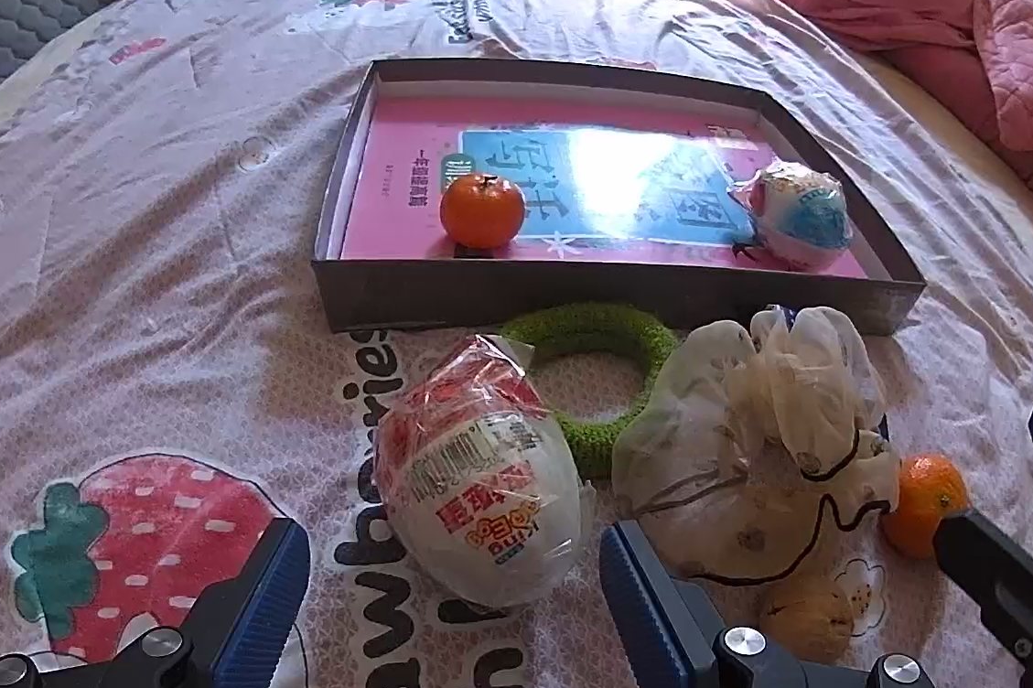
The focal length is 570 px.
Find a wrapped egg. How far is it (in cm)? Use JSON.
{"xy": [488, 497], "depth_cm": 13.3}
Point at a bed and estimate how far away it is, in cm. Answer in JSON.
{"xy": [11, 304], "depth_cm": 22.9}
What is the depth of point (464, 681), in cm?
14.7
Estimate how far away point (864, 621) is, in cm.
15.1
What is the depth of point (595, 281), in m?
0.213
